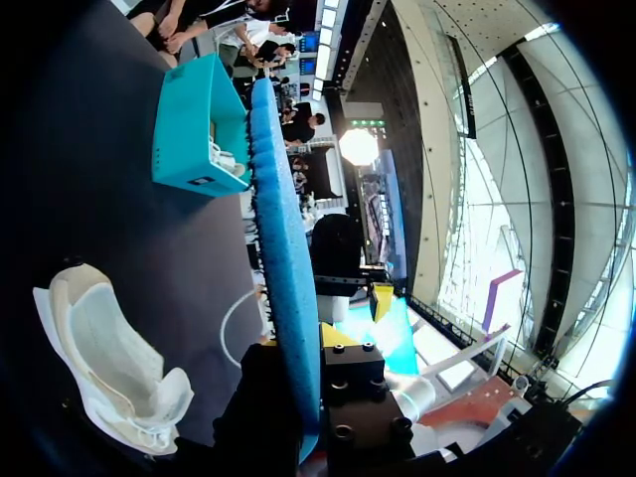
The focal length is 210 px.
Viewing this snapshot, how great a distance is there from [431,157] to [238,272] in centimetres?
603.4

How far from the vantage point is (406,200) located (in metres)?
6.293

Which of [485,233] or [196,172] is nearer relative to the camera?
[196,172]

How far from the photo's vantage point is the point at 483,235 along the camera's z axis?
12.432 ft

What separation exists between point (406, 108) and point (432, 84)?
130.1cm

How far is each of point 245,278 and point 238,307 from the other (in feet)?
0.599

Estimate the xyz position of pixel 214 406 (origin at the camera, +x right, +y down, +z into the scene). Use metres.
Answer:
(-0.254, 0.408, 0.358)

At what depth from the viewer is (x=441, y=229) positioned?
516.8 cm

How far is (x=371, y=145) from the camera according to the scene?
174.33 inches

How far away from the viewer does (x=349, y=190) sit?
6687mm

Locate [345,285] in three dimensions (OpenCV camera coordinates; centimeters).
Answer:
(3.7, 5.4, 26.2)

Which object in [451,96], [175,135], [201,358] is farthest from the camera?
[451,96]

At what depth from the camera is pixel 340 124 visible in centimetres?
633.1

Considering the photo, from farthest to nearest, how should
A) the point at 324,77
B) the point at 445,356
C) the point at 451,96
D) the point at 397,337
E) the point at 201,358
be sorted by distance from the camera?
the point at 324,77, the point at 451,96, the point at 445,356, the point at 397,337, the point at 201,358

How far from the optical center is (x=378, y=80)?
557.1cm

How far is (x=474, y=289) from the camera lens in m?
3.958

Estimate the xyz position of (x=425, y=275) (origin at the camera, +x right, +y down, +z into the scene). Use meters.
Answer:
(3.411, 1.011, 5.862)

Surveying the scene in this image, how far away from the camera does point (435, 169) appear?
4939 millimetres

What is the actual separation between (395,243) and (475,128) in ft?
14.672

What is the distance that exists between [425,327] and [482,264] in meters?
2.072

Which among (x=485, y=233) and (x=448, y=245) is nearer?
(x=485, y=233)

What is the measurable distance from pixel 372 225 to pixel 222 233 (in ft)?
20.884
